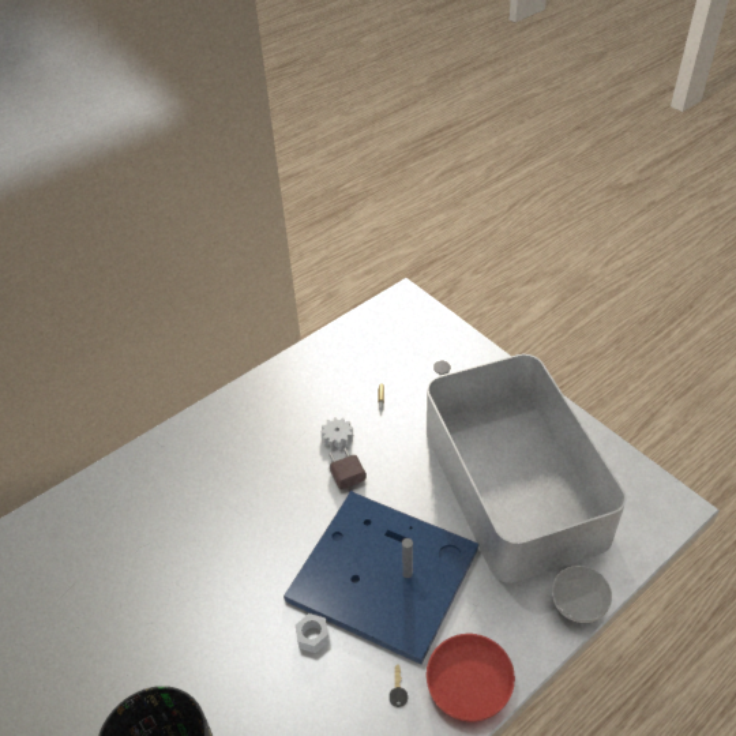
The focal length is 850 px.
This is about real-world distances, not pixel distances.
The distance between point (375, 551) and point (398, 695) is 162 millimetres.
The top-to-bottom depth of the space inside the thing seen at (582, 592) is 16 millimetres.
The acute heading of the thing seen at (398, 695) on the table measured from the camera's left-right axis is 80 degrees.
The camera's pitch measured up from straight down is 43 degrees.
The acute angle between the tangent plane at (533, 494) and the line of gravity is 90 degrees.
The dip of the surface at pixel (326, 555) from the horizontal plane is 0 degrees.
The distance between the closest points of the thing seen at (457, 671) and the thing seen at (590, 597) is 75 millimetres.
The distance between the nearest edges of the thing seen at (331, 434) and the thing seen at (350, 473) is 7 millimetres.
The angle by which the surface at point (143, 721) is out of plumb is 3 degrees.
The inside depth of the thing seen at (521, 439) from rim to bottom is 81 millimetres.
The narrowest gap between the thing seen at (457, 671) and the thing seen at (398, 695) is 22 millimetres.
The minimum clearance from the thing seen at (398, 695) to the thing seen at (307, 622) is 75 millimetres.
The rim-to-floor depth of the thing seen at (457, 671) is 12 millimetres.
